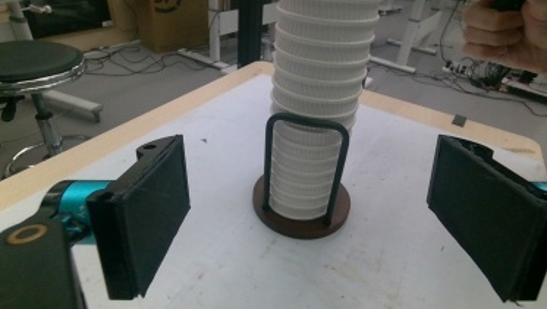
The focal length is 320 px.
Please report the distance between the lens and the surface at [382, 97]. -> Somewhere near 65.3 cm.
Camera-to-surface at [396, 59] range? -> Roughly 289.1 cm.
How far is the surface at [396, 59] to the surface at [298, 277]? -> approx 300.4 cm
